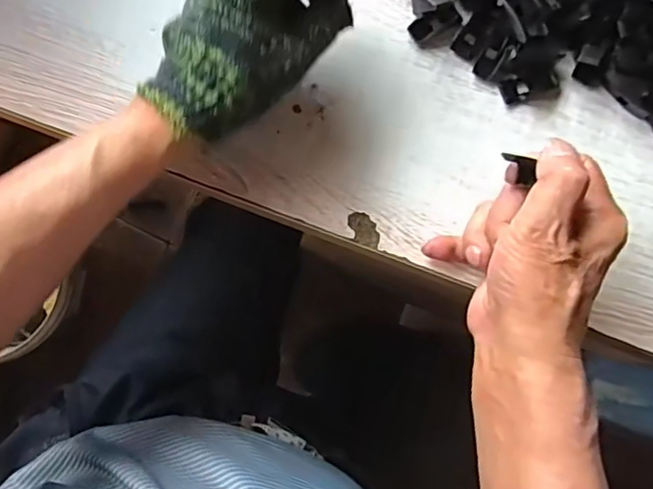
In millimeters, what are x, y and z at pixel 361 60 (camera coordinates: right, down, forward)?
(23, -137, 403)

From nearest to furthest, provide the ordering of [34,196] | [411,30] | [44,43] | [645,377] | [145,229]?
[34,196] → [44,43] → [411,30] → [645,377] → [145,229]

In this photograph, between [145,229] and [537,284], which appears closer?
[537,284]

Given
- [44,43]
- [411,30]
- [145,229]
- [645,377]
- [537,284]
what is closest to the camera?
[537,284]

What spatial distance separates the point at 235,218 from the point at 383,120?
26.2 centimetres

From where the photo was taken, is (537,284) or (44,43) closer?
(537,284)

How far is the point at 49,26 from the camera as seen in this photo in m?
0.359

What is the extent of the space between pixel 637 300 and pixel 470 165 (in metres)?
0.140

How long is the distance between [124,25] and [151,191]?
71.1 cm

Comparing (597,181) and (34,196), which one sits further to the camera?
(597,181)

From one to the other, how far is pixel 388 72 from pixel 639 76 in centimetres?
17.9

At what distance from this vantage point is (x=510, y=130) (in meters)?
0.417

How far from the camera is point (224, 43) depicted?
0.953 feet

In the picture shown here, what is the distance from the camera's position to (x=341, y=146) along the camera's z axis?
1.295 feet

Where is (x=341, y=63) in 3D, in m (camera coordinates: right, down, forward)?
(0.008, -0.134, 0.400)

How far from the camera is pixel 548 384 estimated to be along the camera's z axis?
1.040 feet

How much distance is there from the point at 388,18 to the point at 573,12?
0.125 m

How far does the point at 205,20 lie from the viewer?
0.293 meters

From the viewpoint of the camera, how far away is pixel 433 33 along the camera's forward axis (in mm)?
412

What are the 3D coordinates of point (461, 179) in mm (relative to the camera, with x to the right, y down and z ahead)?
(90, -48, 404)

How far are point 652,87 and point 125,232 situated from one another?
2.944 ft

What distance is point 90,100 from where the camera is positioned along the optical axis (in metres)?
0.359

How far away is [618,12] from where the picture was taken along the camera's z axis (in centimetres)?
42.3
